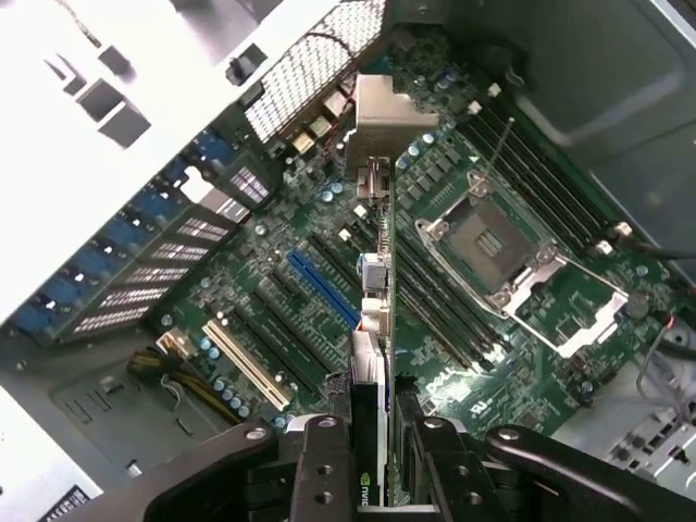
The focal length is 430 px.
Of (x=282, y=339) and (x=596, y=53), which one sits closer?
(x=596, y=53)

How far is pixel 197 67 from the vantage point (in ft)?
1.136

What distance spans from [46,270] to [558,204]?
0.332m

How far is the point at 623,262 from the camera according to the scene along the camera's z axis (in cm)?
33.4

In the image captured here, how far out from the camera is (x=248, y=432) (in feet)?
0.334

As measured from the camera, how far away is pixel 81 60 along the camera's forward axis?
0.340 metres

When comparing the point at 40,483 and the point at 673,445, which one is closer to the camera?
the point at 40,483

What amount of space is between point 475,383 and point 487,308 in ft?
0.193

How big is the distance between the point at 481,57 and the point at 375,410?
0.294 meters

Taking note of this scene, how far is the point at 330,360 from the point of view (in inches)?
12.99

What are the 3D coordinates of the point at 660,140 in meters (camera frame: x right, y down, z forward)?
(0.188, -0.075, 0.254)

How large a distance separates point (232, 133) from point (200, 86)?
0.127 ft

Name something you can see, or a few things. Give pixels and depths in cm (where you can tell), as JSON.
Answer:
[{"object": "motherboard", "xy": [544, 326]}, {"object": "open silver processor socket", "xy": [507, 262], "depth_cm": 33.1}, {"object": "gpu", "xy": [373, 326], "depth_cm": 15.5}]

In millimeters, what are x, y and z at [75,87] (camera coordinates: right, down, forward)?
(-209, -137, 325)

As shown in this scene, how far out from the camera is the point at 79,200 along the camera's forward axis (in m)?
0.180

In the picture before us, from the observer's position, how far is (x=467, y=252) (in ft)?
1.087

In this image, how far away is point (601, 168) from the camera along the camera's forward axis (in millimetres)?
314

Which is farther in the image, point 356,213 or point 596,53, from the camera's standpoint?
point 356,213
